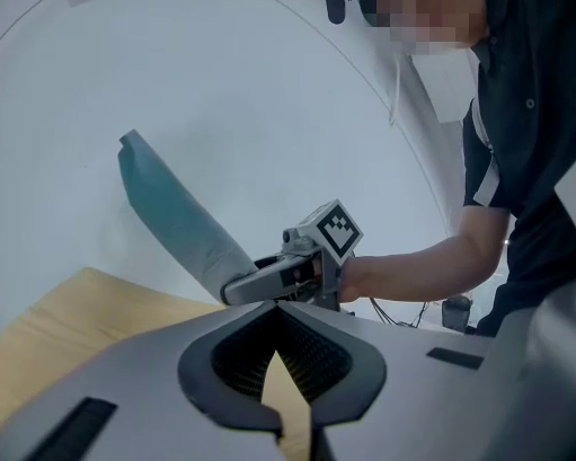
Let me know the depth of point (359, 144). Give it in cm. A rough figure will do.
Approx. 82 cm

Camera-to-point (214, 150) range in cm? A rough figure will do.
Approx. 45 cm

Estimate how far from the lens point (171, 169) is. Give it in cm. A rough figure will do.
Approx. 39 cm

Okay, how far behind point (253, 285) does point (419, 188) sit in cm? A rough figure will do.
Approx. 125 cm

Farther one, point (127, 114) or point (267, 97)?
Point (267, 97)

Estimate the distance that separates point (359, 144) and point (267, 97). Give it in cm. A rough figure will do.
Approx. 55 cm

